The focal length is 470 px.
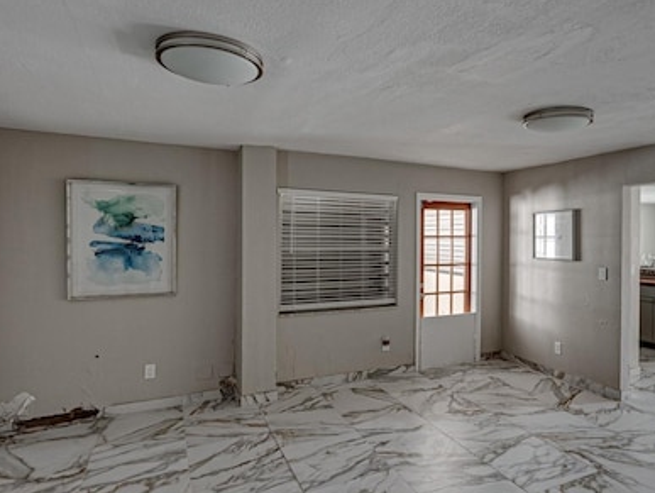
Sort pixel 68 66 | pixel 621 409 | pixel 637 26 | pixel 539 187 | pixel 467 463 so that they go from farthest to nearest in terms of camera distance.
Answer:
pixel 539 187 → pixel 621 409 → pixel 467 463 → pixel 68 66 → pixel 637 26

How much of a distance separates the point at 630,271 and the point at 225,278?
12.2 feet

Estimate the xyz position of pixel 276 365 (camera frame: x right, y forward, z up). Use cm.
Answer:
(-45, 447, -111)

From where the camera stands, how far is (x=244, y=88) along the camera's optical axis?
262cm

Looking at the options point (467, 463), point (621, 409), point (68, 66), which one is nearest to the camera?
point (68, 66)

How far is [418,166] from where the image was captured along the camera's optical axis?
504 centimetres

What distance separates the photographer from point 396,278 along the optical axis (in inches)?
196

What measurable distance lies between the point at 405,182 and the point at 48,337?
11.4 feet

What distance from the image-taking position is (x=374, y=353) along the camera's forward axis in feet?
16.0

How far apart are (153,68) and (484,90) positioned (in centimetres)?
167

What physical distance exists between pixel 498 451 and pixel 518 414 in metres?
0.78

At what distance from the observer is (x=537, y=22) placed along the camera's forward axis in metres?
1.66

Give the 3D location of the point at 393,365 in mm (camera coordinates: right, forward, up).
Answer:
(731, 4965, -1267)

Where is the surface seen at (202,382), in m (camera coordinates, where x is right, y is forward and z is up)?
(-1.08, 4.33, -1.21)

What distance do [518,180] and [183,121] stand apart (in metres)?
3.75

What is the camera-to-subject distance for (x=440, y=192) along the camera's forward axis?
517cm

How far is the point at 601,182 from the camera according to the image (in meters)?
4.23

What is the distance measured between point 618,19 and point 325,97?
1.54 metres

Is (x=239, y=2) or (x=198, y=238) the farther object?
(x=198, y=238)

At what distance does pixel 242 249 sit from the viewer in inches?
166

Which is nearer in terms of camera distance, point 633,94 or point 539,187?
point 633,94

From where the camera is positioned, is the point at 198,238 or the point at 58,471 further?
the point at 198,238

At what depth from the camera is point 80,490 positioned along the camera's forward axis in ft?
9.54
